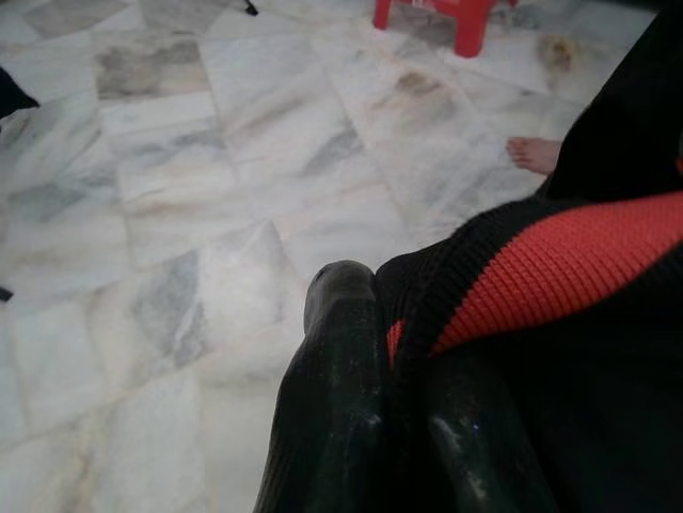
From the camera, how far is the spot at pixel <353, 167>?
95.7 cm
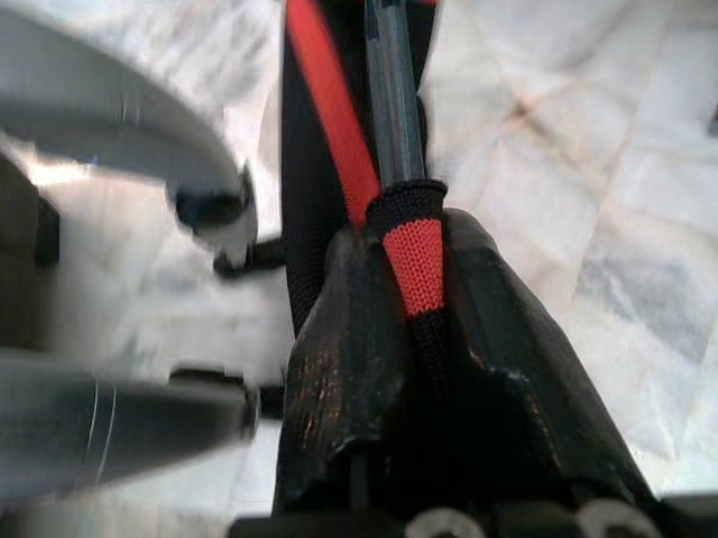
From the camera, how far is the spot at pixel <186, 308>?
83.4 cm
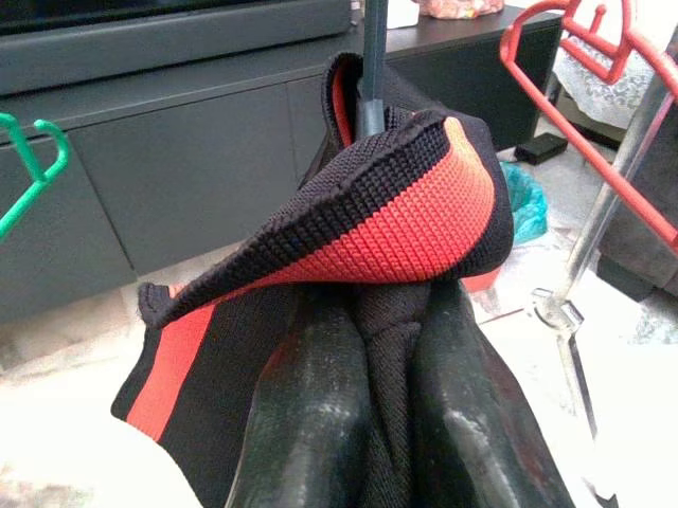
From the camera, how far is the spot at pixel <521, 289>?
96.3 cm
